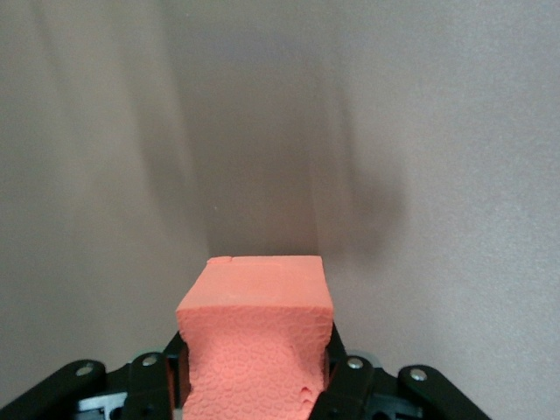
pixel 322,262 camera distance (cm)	17.3
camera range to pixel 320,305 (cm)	12.6
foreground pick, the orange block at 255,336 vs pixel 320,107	orange block at 255,336
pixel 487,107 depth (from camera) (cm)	14.3
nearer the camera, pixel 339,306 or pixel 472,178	pixel 472,178
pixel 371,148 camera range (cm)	16.3
